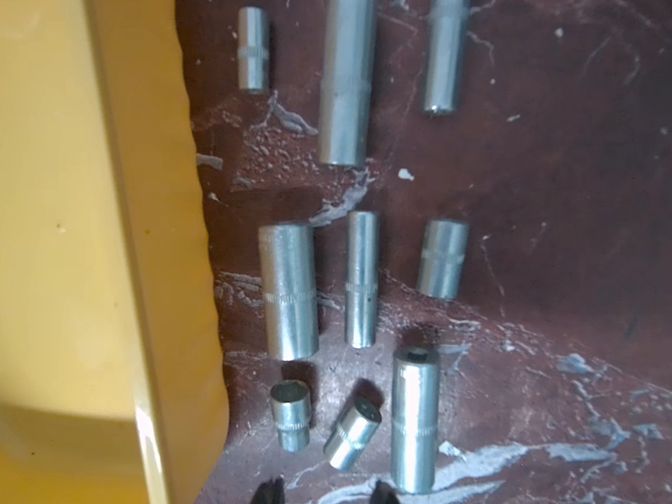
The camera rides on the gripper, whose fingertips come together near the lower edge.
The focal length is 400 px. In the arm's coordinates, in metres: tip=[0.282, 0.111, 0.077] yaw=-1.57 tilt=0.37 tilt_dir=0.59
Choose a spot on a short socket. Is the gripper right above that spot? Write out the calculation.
Short socket: at (285, 240)
Where the gripper would land: (360, 380)
Offset right in the picture ≈ -0.024 m
Offset up in the picture ≈ 0.055 m
Picture right, in the arm's axes = (cos(yaw), sin(yaw)) = (cos(-1.57), sin(-1.57)) = (0.001, -1.000)
Picture up, in the arm's axes = (-sin(yaw), cos(yaw)) = (1.000, 0.001)
Move = offset right × picture right + offset up × picture up = -0.024 × (0.001, -1.000) + 0.055 × (1.000, 0.001) = (0.055, 0.024) m
Goal = tip + move = (0.282, 0.111) + (0.055, 0.024) = (0.337, 0.135) m
Length of the move = √(0.055² + 0.024²) = 0.060 m
Lined up (within 0.02 m)? 0.060 ≥ 0.02, so no
